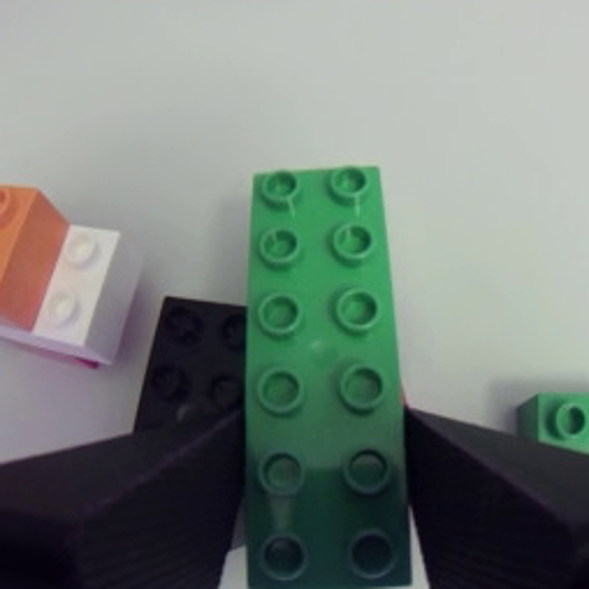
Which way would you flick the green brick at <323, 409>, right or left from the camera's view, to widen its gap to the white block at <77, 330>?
right
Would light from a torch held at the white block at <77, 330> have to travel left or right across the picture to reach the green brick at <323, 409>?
right
